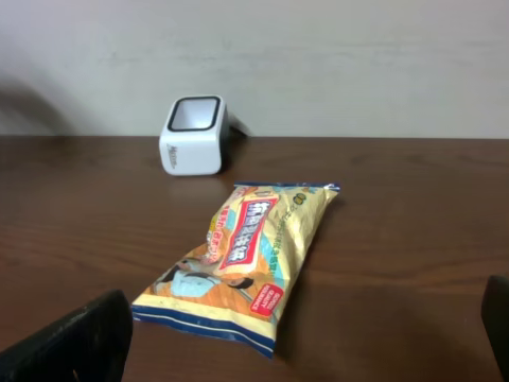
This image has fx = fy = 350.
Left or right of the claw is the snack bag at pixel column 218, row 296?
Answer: left
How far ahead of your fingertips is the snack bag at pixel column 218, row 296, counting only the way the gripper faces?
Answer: 5.0 inches
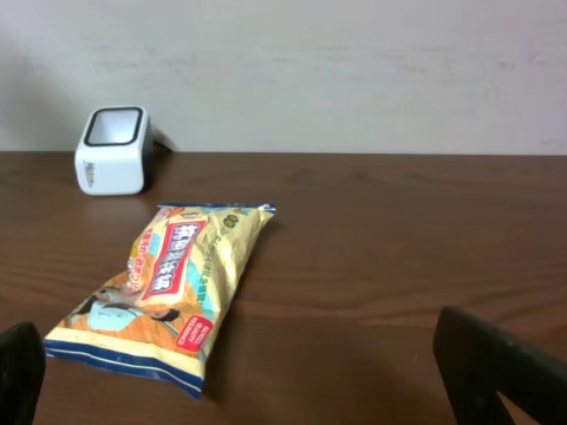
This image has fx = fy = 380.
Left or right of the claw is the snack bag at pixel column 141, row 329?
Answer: left
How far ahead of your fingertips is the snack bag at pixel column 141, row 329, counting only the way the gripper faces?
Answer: 5.0 inches
